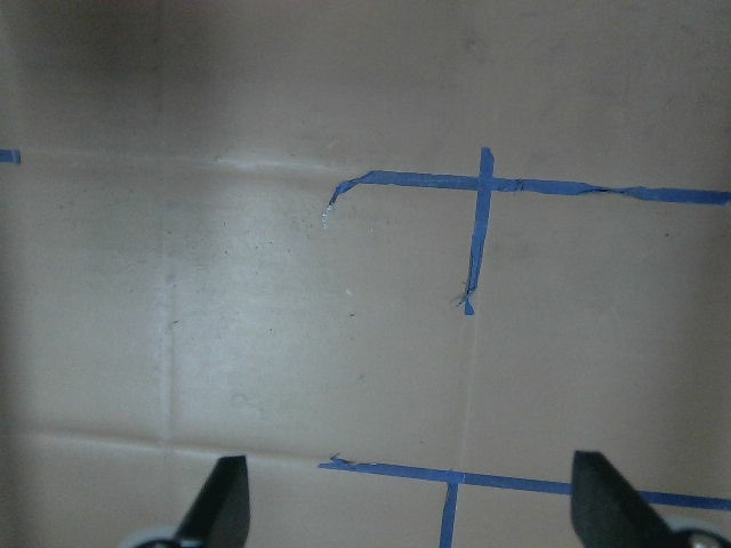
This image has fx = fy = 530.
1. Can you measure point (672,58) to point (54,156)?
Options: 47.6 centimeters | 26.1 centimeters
47.6 centimeters
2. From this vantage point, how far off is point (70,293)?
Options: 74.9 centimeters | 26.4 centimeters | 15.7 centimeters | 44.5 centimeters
44.5 centimeters
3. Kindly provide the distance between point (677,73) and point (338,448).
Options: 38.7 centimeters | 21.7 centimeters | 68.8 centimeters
38.7 centimeters
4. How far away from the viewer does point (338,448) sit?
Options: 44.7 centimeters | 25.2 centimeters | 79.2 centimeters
44.7 centimeters
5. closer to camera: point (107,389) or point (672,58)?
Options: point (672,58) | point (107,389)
point (672,58)
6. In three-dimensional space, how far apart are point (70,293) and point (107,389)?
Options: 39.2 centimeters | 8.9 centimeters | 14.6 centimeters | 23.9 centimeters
8.9 centimeters
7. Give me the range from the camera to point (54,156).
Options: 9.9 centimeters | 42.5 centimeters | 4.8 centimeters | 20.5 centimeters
42.5 centimeters
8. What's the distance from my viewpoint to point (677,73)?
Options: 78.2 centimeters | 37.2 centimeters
37.2 centimeters
